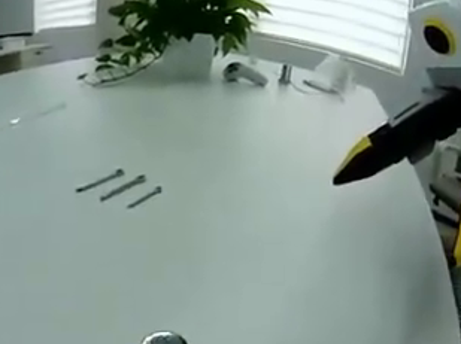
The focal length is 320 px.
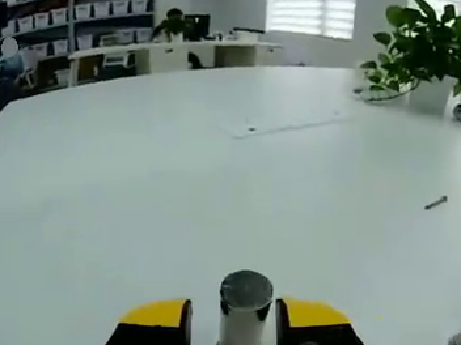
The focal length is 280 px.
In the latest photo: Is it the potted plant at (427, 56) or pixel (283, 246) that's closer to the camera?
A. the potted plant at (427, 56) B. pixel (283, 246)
B. pixel (283, 246)
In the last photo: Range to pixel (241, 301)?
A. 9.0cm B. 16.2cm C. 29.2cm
A. 9.0cm
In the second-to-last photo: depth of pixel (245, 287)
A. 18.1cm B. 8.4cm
A. 18.1cm
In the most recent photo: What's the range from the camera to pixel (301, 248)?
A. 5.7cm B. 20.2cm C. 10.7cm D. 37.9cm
B. 20.2cm
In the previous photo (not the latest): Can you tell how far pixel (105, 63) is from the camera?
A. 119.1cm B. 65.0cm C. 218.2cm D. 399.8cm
B. 65.0cm
